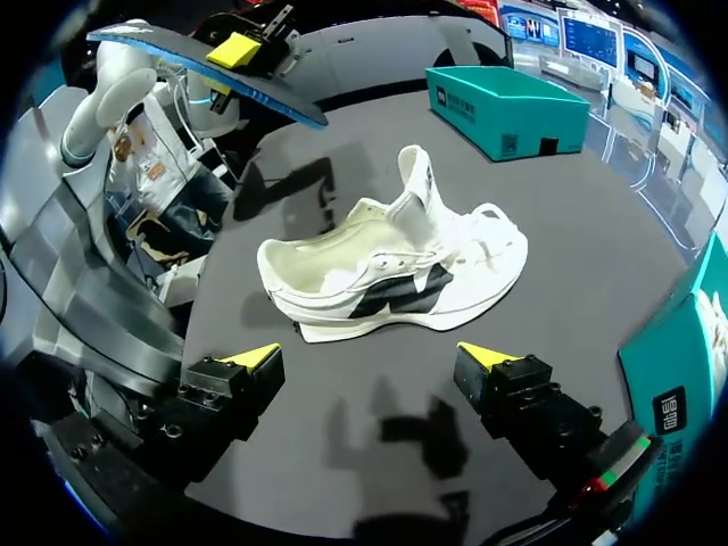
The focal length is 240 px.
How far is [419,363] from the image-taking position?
231mm

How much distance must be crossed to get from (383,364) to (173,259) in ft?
5.573

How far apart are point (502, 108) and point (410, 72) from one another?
2.352 meters

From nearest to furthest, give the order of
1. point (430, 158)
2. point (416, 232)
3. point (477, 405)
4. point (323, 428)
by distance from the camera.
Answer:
point (477, 405) < point (416, 232) < point (323, 428) < point (430, 158)

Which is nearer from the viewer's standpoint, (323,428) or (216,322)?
(323,428)

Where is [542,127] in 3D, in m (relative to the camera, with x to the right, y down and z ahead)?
(0.346, -0.268, 0.335)

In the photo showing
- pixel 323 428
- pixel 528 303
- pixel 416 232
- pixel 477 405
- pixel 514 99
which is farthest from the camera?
pixel 514 99

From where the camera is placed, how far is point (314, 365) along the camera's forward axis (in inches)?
9.94

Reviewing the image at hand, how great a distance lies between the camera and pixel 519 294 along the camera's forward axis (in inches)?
9.69

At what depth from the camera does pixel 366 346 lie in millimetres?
256

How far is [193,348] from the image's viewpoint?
0.296 metres

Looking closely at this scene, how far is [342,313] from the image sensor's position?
0.219m

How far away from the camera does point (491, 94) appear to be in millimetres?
305

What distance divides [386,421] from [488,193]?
1.181ft

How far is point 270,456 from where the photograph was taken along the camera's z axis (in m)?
0.188

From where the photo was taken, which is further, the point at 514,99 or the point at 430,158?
the point at 430,158

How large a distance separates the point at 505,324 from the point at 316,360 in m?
0.217

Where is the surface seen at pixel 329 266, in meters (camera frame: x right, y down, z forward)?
(-0.040, 0.005, 0.241)

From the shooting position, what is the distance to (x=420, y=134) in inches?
20.72

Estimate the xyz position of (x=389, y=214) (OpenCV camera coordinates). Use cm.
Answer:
(1.3, -3.1, 15.6)

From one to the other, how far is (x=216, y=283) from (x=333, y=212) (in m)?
0.249

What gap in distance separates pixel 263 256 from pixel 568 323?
1.097 ft

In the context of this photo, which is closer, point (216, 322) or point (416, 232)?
point (416, 232)
